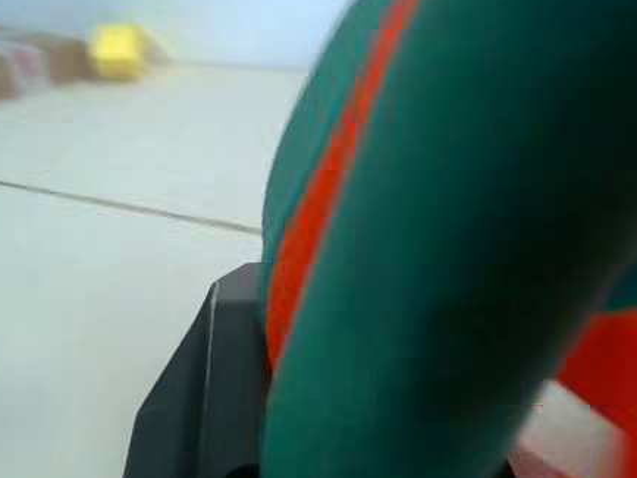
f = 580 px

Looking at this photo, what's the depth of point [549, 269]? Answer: 47 millimeters
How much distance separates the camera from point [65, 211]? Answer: 345 millimeters
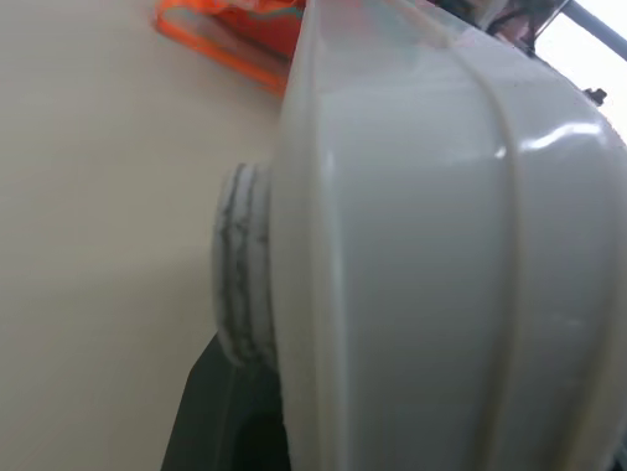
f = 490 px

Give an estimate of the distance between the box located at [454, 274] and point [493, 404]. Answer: 15 millimeters
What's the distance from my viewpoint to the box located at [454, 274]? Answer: 53 millimeters
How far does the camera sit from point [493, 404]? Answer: 54 millimeters
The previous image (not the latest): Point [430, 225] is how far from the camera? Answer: 47 millimeters
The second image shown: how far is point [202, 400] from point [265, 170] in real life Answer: 31 millimeters
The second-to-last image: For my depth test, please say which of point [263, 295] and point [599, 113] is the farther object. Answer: point [263, 295]
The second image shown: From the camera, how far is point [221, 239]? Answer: 58 millimeters
